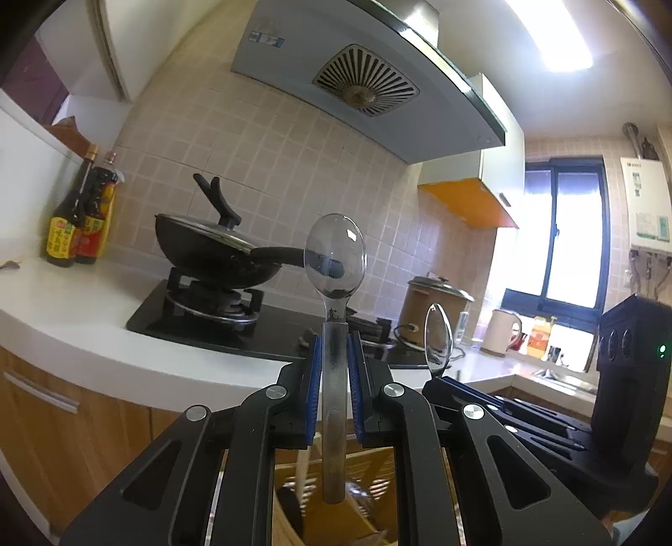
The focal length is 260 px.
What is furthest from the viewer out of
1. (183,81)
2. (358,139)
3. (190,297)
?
(358,139)

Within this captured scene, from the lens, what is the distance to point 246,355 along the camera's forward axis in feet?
1.155

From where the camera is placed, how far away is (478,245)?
135.1 cm

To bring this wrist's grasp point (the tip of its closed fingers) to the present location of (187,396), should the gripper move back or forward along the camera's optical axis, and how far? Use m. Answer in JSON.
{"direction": "forward", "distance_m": 0.095}

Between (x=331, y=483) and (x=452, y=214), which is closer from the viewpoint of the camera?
(x=331, y=483)

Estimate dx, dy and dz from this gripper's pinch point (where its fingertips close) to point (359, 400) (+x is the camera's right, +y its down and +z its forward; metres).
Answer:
(0.008, 0.004, -0.054)

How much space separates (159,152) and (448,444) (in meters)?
0.923

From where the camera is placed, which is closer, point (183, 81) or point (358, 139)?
point (183, 81)

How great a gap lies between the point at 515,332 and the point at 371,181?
3.486ft

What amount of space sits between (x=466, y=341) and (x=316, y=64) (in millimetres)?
1430

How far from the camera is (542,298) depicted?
3.847 feet

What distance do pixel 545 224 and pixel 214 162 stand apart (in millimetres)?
1851

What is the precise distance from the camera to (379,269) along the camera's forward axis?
1.099 meters

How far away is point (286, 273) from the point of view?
89.3 cm

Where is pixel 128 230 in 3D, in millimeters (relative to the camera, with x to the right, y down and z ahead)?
(-641, -148, 603)

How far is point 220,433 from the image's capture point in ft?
0.209

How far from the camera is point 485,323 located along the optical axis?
4.251 feet

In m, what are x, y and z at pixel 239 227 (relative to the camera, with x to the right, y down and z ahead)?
(-0.312, -0.165, 0.791)

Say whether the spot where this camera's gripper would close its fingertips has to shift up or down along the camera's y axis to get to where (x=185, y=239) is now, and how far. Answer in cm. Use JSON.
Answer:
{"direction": "up", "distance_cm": 10.4}

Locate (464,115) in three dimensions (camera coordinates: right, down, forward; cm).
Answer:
(41.9, -53.0, 63.9)

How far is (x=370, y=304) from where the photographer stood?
1.101 meters

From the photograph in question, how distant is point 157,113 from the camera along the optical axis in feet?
1.857

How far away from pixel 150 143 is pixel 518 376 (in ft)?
4.877

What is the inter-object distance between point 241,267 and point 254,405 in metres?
0.393

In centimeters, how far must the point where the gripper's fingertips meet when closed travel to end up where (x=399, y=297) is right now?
109.5

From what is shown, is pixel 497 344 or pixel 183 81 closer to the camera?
pixel 183 81

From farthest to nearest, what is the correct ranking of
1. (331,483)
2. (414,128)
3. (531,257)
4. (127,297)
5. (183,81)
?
(531,257)
(414,128)
(183,81)
(127,297)
(331,483)
